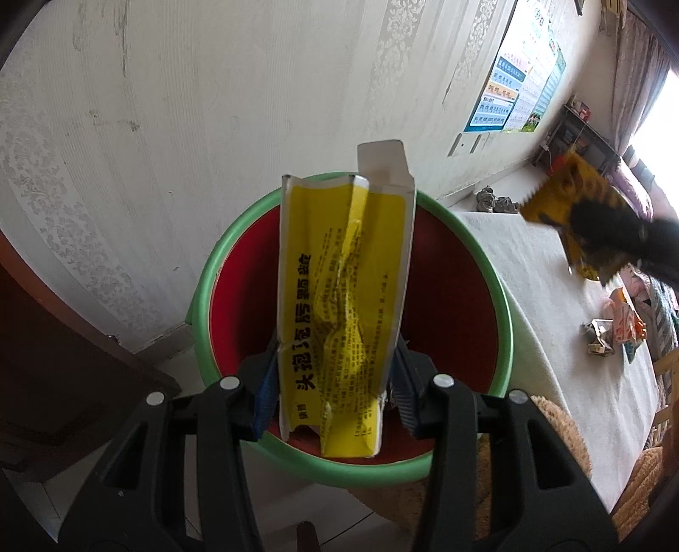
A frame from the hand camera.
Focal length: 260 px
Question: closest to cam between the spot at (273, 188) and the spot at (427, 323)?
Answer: the spot at (427, 323)

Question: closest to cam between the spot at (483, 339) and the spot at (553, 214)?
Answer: the spot at (553, 214)

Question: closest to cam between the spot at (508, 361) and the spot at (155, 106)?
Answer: the spot at (508, 361)

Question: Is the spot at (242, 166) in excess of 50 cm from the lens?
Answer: nope

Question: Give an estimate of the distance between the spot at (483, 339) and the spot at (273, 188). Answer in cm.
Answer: around 36.4 cm

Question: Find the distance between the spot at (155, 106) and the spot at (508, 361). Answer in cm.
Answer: around 40.1 cm

